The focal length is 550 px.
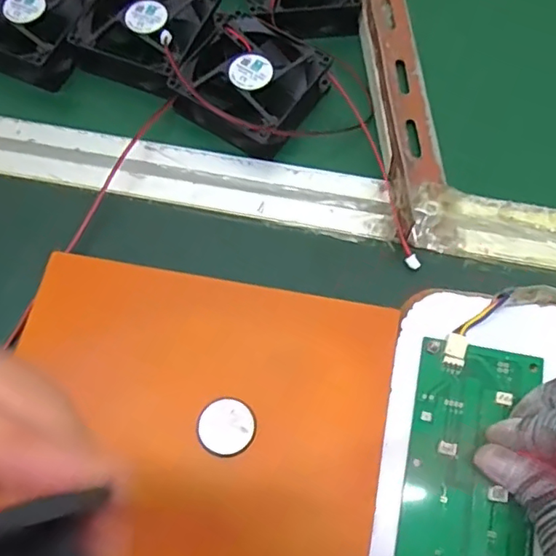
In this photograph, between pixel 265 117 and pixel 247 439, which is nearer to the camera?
pixel 247 439

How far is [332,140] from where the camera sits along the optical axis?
1.285ft

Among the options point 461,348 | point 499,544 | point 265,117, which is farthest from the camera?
point 265,117

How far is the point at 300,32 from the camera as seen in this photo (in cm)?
40.6

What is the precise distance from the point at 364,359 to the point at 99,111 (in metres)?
0.293

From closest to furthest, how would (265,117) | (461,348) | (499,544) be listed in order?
(499,544), (461,348), (265,117)

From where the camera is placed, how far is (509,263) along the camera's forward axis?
1.097ft

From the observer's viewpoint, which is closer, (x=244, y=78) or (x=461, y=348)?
(x=461, y=348)

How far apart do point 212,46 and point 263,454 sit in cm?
27.3

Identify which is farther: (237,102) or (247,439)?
(237,102)

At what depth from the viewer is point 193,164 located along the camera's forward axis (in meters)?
0.372

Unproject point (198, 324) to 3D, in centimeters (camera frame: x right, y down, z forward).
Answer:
(-4.4, 2.6, 30.4)

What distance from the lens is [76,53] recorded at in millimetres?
398

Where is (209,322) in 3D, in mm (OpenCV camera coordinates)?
(-38, 25, 307)

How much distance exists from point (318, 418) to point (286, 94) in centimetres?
21.5

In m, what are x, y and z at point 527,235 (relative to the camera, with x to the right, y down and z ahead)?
(0.156, -0.026, 0.342)

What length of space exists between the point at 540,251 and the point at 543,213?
0.027 metres

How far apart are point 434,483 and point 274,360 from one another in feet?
0.344

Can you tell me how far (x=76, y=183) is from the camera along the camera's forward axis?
36.5cm

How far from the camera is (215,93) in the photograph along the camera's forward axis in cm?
37.1

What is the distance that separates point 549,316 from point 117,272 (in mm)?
241

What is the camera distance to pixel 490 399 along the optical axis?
28.3 centimetres

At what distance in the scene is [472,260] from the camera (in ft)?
1.101
